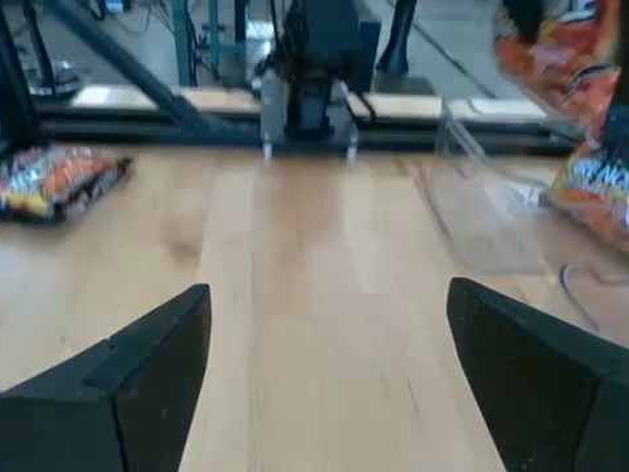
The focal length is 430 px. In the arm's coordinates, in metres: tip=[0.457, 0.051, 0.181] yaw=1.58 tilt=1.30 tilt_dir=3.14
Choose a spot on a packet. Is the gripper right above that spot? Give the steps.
Packet: at (42, 189)
Where the gripper would land: below the image
Error right in the image ≈ -0.231 m
Error up in the image ≈ 0.265 m
Image right, in the arm's axes = (cos(yaw), sin(yaw)) = (cos(1.58), sin(1.58)) = (-0.009, 1.000)
Image up, in the arm's axes = (-sin(yaw), cos(yaw)) = (-1.000, -0.009)
Move = error right · image right + error up · image up = -0.231 · (-0.009, 1.000) + 0.265 · (-1.000, -0.009) = (-0.263, -0.233) m
Target = tip + move = (0.457, 0.051) + (-0.263, -0.233) = (0.194, -0.182) m
Length of the move = √((-0.263)² + (-0.233)²) = 0.351 m
Lined up (within 0.02 m)? 0.351 ≥ 0.02, so no
